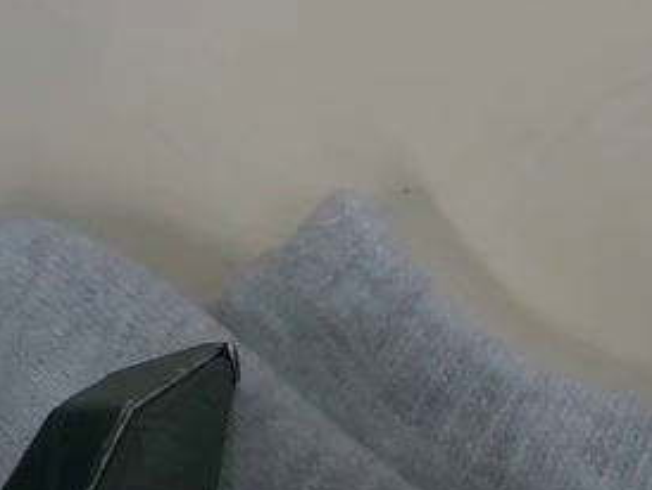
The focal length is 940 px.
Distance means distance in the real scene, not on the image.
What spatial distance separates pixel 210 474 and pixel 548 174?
5.2cm

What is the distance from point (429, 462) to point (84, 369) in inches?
1.54

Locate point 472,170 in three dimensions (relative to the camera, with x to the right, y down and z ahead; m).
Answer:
(0.018, -0.009, 0.113)

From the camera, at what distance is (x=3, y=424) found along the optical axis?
10.8cm

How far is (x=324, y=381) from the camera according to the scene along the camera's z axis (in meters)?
0.110

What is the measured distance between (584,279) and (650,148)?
18 millimetres

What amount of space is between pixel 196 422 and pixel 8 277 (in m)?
0.038

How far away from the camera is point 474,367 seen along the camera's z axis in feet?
0.333

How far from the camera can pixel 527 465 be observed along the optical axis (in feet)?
0.313

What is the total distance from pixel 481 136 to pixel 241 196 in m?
0.033

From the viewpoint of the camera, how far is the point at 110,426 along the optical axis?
74 mm

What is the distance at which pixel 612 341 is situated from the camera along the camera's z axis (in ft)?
0.319

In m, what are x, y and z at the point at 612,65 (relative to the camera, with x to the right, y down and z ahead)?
(0.035, -0.022, 0.111)

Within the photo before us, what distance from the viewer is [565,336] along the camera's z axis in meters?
0.099

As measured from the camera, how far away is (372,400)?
0.348 feet

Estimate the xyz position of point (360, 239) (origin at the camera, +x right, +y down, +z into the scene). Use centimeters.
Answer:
(0.4, -0.1, 11.5)

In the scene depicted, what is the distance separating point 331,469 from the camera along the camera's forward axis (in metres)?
0.092

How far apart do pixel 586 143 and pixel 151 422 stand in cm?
6.1
